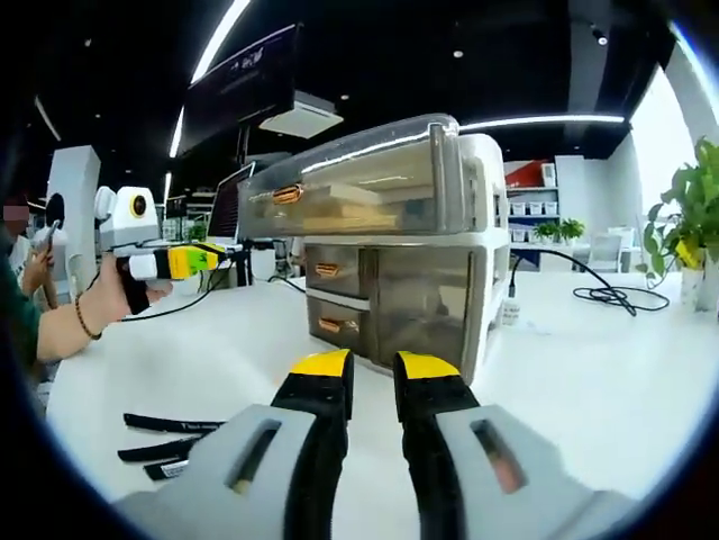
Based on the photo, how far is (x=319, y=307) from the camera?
0.961 ft

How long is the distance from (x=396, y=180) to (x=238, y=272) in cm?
81.5

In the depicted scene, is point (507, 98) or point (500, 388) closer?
point (500, 388)

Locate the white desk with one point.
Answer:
(584, 381)

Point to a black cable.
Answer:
(601, 293)

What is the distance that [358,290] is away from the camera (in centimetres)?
24.7

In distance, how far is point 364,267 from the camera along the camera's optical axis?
23.9 cm

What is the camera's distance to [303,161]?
14.6cm

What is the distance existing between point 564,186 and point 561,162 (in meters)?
0.51

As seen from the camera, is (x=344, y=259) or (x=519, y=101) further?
(x=519, y=101)

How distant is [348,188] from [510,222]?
5080mm

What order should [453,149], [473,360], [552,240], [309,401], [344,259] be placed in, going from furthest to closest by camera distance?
[552,240] > [344,259] > [473,360] > [453,149] > [309,401]

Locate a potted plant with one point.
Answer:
(685, 219)

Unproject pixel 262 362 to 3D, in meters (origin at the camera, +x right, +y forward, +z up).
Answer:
(-0.127, 0.237, -0.133)

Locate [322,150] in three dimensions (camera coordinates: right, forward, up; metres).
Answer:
(-0.029, 0.135, 0.061)

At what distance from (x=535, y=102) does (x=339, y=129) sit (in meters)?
3.36

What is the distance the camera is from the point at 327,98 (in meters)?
2.85

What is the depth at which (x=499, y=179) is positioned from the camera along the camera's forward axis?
0.25 metres

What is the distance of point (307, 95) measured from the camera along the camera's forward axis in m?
2.67

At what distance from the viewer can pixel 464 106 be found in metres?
2.93
